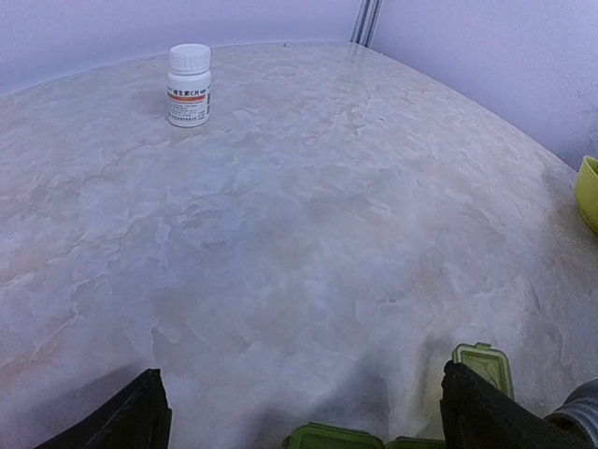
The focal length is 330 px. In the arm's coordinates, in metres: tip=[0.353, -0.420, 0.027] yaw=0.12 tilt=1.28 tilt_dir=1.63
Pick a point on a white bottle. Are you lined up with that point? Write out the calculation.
White bottle: at (190, 77)
Going straight down, the gripper lands at: (292, 406)
Gap right in the picture ≈ -0.081 m
Gap up in the picture ≈ 0.188 m
Picture right, in the arm's axes = (cos(yaw), sin(yaw)) = (cos(0.12), sin(0.12)) = (0.993, 0.120)
Picture up, in the arm's axes = (-sin(yaw), cos(yaw)) = (-0.120, 0.993)
Move = gap right × picture right + gap up × picture up = -0.081 × (0.993, 0.120) + 0.188 × (-0.120, 0.993) = (-0.103, 0.177) m
Goal = tip + move = (0.353, -0.420) + (-0.103, 0.177) = (0.250, -0.243) m
Length of the move = √((-0.103)² + 0.177²) = 0.205 m
Lined up (within 0.02 m)? 0.205 ≥ 0.02, so no
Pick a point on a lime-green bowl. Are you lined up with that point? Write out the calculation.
Lime-green bowl: at (586, 187)
Going straight down, the gripper lands at: (292, 406)
Gap right in the picture ≈ 0.295 m
Gap up in the picture ≈ 0.167 m
Picture right, in the arm's axes = (cos(yaw), sin(yaw)) = (cos(0.12), sin(0.12)) = (0.993, 0.120)
Picture up, in the arm's axes = (-sin(yaw), cos(yaw)) = (-0.120, 0.993)
Move = gap right × picture right + gap up × picture up = 0.295 × (0.993, 0.120) + 0.167 × (-0.120, 0.993) = (0.273, 0.201) m
Goal = tip + move = (0.353, -0.420) + (0.273, 0.201) = (0.626, -0.219) m
Length of the move = √(0.273² + 0.201²) = 0.339 m
Lined up (within 0.02 m)? 0.339 ≥ 0.02, so no
